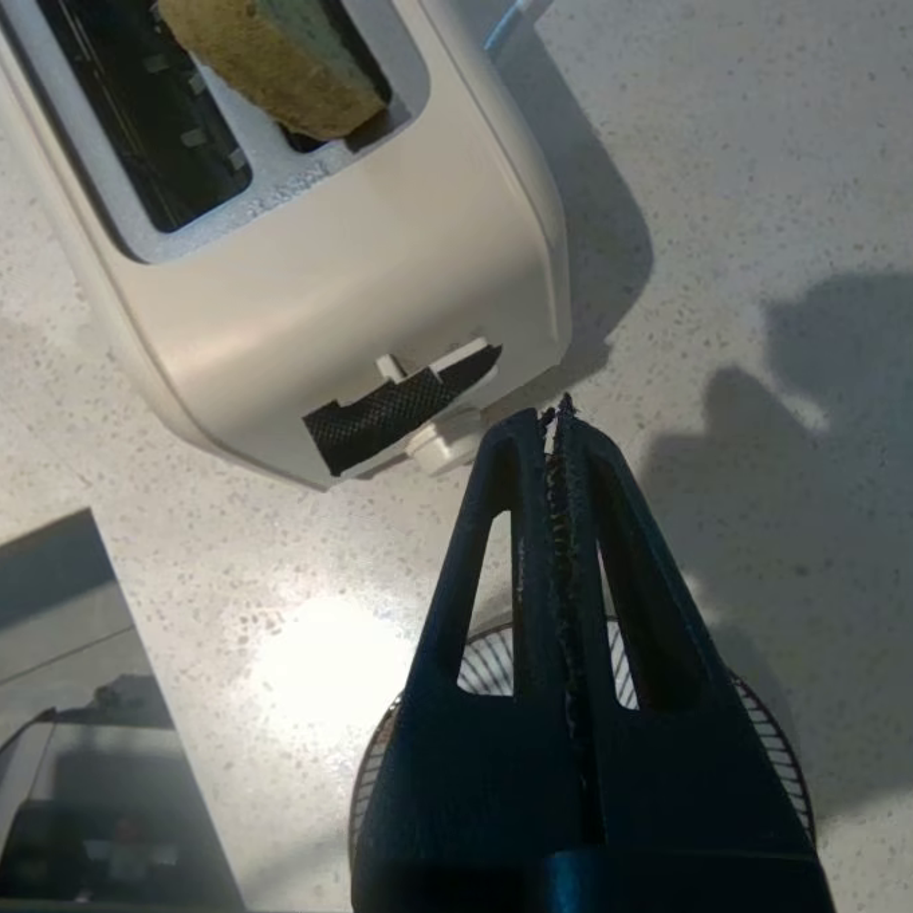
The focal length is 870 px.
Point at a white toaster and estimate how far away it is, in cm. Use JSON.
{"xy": [325, 279], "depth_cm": 22.1}
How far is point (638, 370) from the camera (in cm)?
37.1
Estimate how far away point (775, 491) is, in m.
0.360
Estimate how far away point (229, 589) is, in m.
0.384
